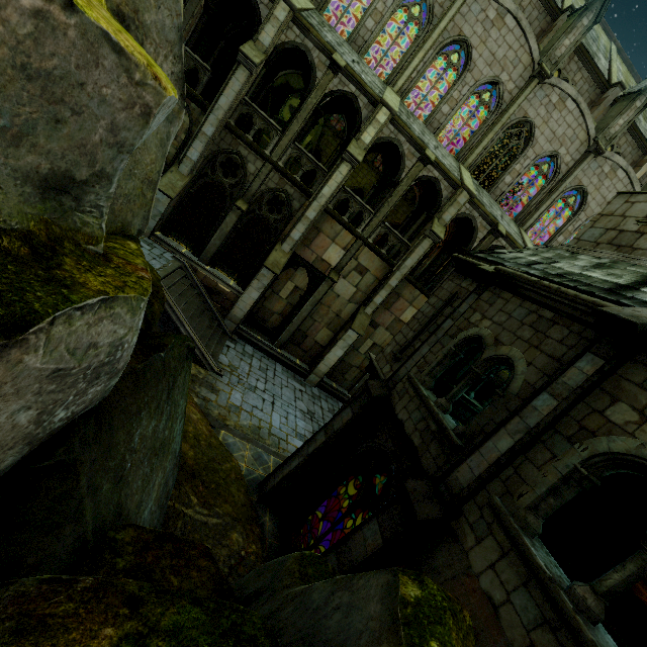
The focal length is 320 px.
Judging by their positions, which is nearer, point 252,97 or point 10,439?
point 10,439

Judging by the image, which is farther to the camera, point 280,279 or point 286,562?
point 280,279

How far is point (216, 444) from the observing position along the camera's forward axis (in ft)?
34.5

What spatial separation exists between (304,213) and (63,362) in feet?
52.4

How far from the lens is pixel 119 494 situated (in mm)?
3625

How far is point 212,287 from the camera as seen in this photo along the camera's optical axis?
679 inches

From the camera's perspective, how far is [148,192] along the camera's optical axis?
3.54 metres

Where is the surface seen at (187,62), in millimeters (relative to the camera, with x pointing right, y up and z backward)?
(-6098, 11720, -14508)

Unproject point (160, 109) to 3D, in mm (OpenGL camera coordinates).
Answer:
(-1157, 1516, -2293)

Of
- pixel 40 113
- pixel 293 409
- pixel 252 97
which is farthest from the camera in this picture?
pixel 252 97

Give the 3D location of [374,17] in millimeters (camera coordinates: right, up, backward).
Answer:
(2680, 16056, -16984)

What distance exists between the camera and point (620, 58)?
25703 millimetres

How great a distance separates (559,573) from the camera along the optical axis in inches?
167

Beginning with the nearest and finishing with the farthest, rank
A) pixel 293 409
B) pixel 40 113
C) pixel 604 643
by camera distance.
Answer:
pixel 40 113, pixel 604 643, pixel 293 409

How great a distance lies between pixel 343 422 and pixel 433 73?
39.4 m

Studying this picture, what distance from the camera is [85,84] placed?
183 centimetres

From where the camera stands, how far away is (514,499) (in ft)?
16.2

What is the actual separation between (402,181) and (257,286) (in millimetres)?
9508

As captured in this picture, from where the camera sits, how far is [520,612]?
4137 mm

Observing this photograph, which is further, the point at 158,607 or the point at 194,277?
the point at 194,277

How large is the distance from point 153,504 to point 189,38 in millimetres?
18347

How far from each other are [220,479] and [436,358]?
6.86 metres

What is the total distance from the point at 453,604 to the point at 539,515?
126 inches
